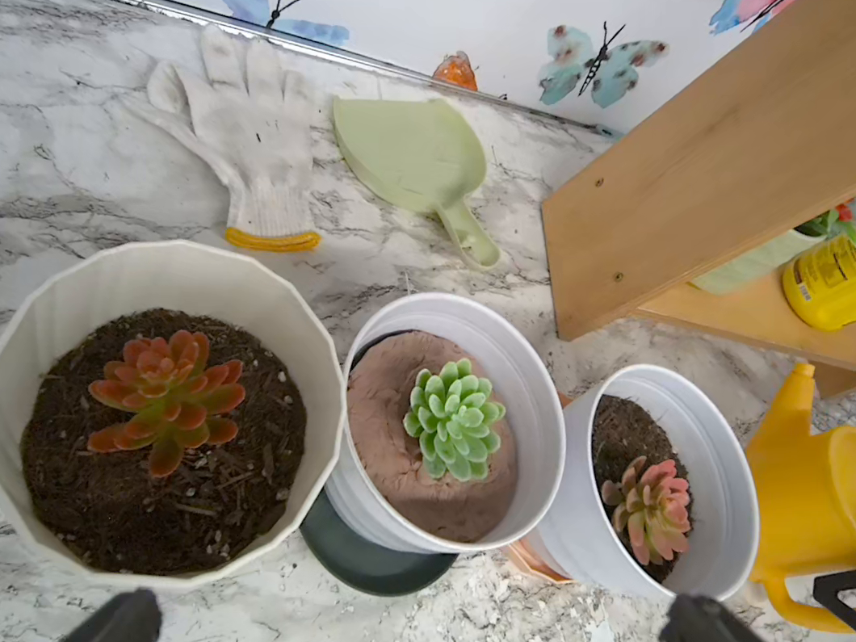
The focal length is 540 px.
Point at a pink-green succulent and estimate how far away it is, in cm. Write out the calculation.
Location: (648, 505)
Edges: (629, 466), (678, 554)
Apparent size = √((678 − 629)² + (554 − 466)²) = 101 px
Actual size ≈ 5.8 cm
Depth = focal length × actual size ÷ apparent size = 540 × 5.8 ÷ 101 = 31.0 cm
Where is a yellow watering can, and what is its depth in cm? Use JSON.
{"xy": [829, 492], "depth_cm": 36.8}
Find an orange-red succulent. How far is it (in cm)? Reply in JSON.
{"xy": [165, 399], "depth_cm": 23.8}
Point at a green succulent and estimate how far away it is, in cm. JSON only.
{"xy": [451, 420], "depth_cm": 28.5}
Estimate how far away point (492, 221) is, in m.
0.53
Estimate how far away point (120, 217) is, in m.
0.38
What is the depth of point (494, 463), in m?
0.32
